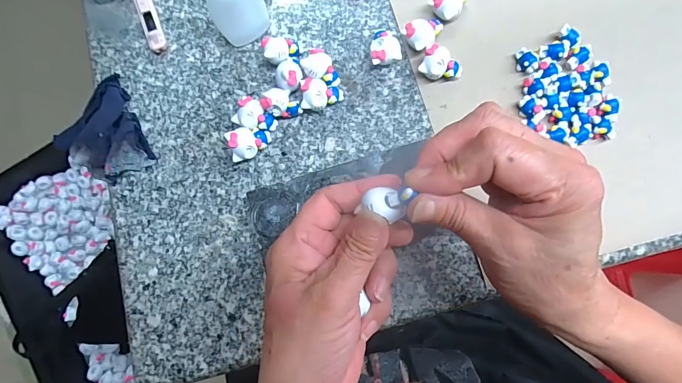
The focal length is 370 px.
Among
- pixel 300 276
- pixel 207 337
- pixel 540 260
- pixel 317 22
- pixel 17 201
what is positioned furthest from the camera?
pixel 17 201

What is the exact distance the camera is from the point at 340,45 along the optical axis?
32.9 centimetres

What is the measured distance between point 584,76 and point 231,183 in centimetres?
30.5

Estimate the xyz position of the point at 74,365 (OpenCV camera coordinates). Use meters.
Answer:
(-0.437, 0.286, 0.599)

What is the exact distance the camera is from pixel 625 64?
0.997 feet

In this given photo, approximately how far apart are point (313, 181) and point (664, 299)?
1136 mm

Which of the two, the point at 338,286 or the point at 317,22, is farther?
the point at 317,22

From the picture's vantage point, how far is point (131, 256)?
0.984ft

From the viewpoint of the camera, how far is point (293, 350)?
0.180 metres

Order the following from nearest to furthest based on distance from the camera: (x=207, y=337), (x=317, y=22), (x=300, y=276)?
1. (x=300, y=276)
2. (x=207, y=337)
3. (x=317, y=22)

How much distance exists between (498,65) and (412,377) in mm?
269

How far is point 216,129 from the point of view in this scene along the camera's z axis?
0.319 meters

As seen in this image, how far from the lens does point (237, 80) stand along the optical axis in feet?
1.077

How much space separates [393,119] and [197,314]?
226 mm

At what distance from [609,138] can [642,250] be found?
9.0 centimetres

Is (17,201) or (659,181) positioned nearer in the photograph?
(659,181)

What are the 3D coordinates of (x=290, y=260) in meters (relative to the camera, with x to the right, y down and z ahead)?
(-0.027, 0.037, 0.196)

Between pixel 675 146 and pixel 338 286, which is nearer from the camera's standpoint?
pixel 338 286

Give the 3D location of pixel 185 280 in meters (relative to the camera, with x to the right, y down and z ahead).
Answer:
(-0.125, 0.072, 0.294)

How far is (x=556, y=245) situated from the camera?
0.537 feet

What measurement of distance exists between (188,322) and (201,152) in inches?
5.51

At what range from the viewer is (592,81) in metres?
0.299

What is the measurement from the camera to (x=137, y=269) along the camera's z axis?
0.298 m
